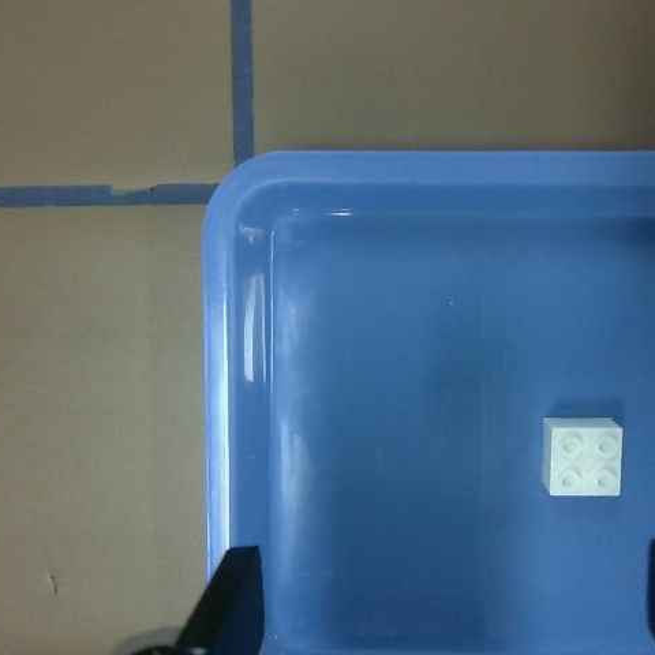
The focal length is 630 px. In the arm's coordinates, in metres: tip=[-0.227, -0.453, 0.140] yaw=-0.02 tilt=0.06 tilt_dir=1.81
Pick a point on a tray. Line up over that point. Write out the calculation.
Tray: at (411, 306)
Going straight down, the gripper lands at: (434, 432)
Error right in the image ≈ -0.009 m
Error up in the image ≈ 0.061 m
Image right, in the arm's axes = (cos(yaw), sin(yaw)) = (cos(-0.02), sin(-0.02)) = (1.000, -0.020)
Image up, in the arm's axes = (-sin(yaw), cos(yaw)) = (0.020, 1.000)
Move = error right × image right + error up × image up = -0.009 × (1.000, -0.020) + 0.061 × (0.020, 1.000) = (-0.008, 0.061) m
New position = tip + move = (-0.227, -0.453) + (-0.008, 0.061) = (-0.235, -0.392) m
Length of the move = √((-0.008)² + 0.061²) = 0.062 m
Lined up before the move (within 0.02 m)? 0.062 ≥ 0.02, so no
